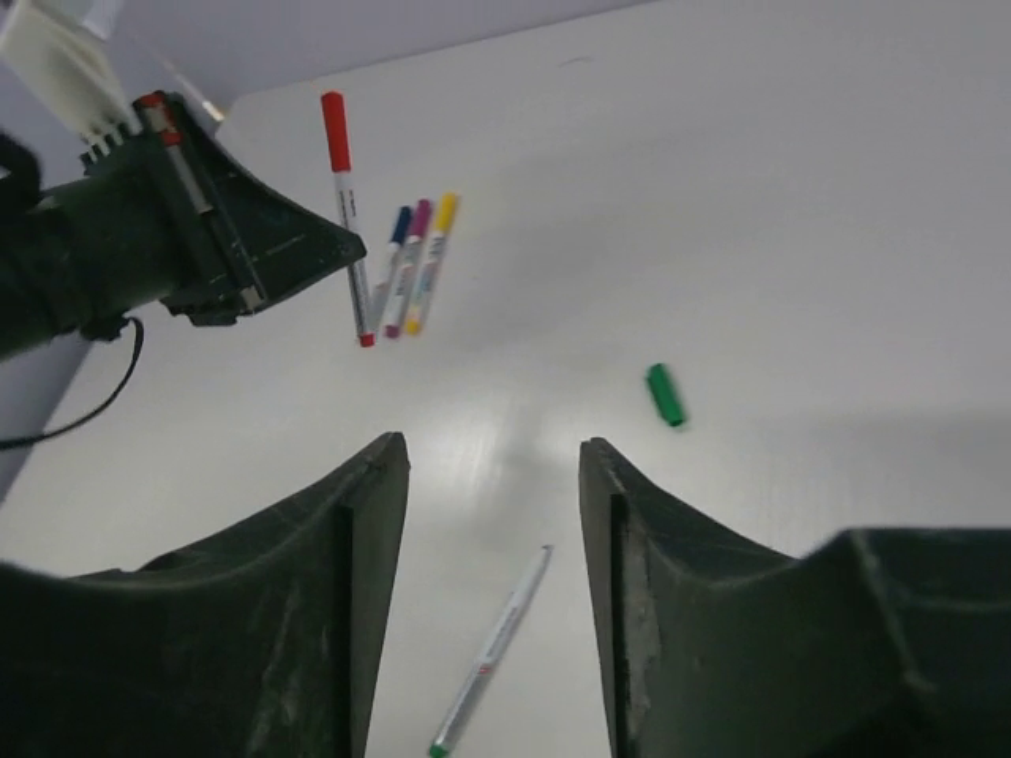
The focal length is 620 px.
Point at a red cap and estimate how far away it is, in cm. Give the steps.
Position in the image: (335, 119)
Edge pixels: (331, 91), (342, 171)
Apparent size = sqrt((342 - 331)^2 + (171 - 91)^2) = 81 px
Actual size: about 4.2 cm
Distance = focal length * actual size / apparent size = 620 * 4.2 / 81 = 32.1 cm
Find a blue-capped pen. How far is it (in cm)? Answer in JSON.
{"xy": [381, 292], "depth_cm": 53.2}
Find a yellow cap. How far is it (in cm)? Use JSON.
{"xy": [447, 206], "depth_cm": 55.6}
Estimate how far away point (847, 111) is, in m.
0.446
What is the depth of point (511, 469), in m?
0.410
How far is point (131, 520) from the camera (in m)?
0.523
